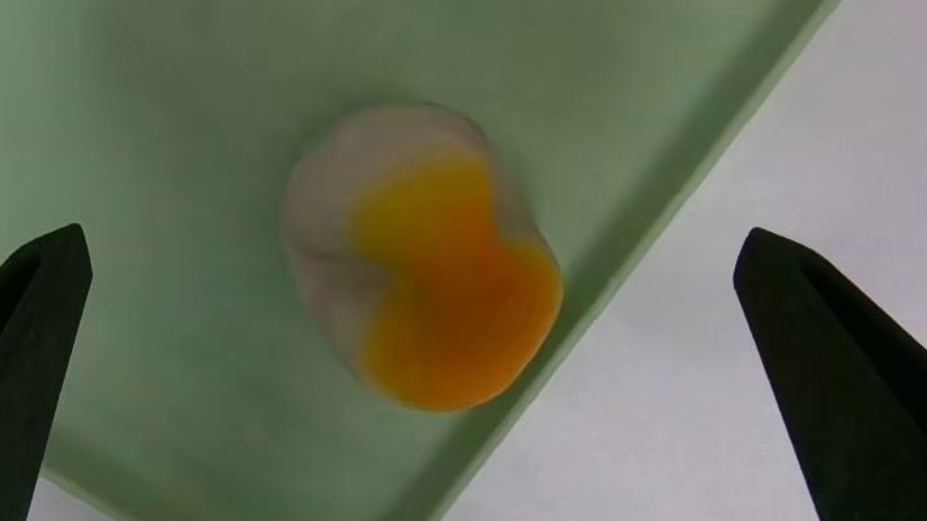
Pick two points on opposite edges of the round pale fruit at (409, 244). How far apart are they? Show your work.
True span ≈ 6.2 cm
Edges: (338, 121), (496, 395)
Apparent span = √((496 - 338)² + (395 - 121)²) = 316 px
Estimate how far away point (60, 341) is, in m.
0.109
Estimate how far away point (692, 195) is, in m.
0.193
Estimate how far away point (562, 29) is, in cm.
18.3
